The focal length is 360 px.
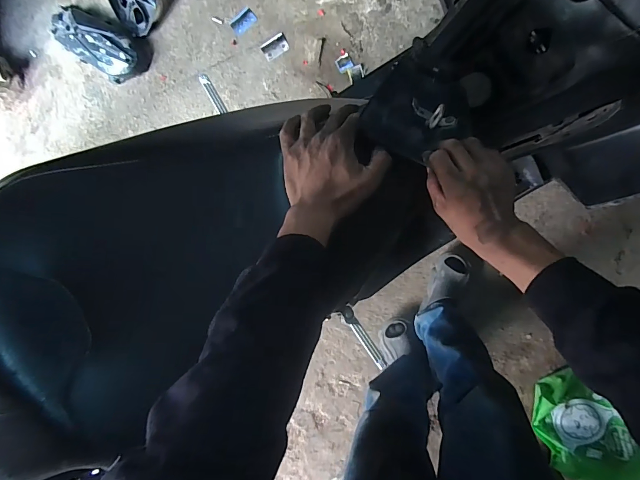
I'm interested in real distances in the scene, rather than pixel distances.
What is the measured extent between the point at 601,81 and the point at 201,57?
47.04 inches

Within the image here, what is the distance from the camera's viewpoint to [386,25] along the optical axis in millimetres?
1108

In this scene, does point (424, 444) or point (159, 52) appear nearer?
point (424, 444)

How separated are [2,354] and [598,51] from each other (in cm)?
77.8

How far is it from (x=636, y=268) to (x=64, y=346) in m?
1.333

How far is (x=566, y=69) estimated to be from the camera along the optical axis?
1.554 ft

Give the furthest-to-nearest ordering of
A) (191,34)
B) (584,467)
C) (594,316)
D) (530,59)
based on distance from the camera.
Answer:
(191,34) > (584,467) > (530,59) > (594,316)

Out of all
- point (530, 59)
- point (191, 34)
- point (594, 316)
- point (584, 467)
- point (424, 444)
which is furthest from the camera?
point (191, 34)

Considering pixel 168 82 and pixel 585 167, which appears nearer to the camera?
pixel 585 167

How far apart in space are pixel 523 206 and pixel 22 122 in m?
1.873

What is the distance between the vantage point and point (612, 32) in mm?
434

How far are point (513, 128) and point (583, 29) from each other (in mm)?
141

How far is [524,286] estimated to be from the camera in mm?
347

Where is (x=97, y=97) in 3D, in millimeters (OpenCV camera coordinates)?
(-835, -539, 1365)

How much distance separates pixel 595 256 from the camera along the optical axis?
1049mm

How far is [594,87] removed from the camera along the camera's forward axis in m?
0.468

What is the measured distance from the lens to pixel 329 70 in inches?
46.16

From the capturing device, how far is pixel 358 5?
1.123 metres

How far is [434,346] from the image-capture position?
93.0 centimetres

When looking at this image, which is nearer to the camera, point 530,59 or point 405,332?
point 530,59

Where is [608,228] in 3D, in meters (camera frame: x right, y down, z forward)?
(0.842, -0.034, 1.025)

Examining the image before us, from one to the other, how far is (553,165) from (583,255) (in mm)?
445

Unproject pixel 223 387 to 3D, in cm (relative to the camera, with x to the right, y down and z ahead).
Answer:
(-5.8, 8.8, 22.1)
